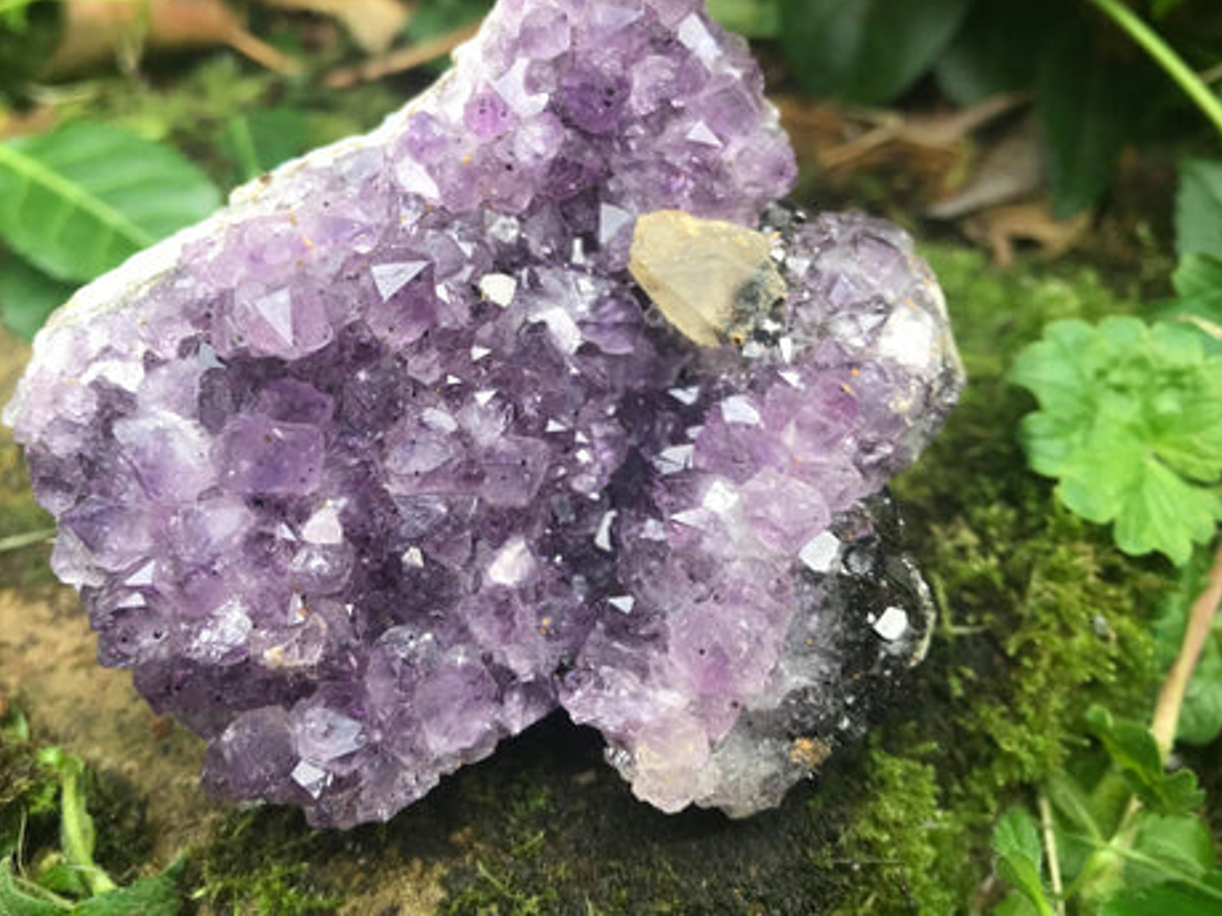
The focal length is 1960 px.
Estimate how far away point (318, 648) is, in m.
0.186
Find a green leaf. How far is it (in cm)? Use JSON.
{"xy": [1132, 427], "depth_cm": 21.3}
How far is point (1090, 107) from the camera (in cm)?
26.7
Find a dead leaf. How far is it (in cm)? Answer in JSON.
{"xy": [145, 6], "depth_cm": 28.7}
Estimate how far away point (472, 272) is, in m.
0.192
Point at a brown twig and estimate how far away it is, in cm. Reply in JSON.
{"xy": [1194, 643], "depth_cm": 21.7}
